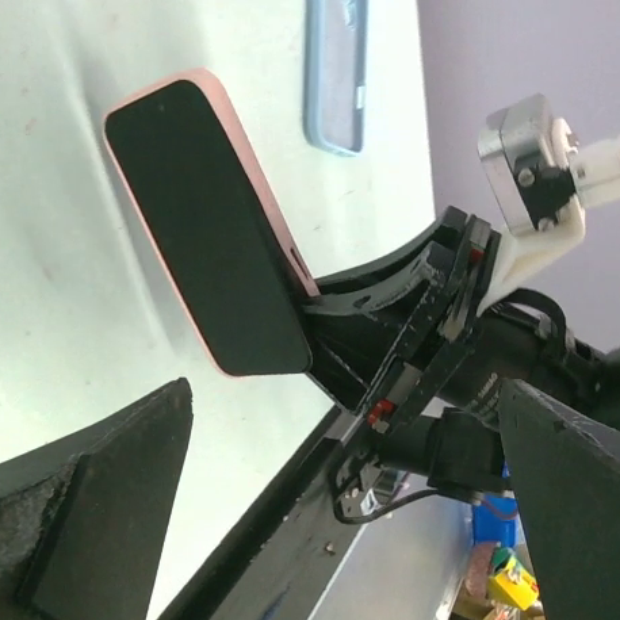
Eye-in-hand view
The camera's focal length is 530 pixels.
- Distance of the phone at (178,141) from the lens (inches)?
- Close to 9.2 inches.
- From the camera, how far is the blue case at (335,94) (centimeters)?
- About 43.4 centimeters.
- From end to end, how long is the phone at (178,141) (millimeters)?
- Estimated 147 millimeters.
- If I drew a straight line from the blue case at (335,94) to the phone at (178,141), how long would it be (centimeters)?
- It comes to 23.8 centimeters.
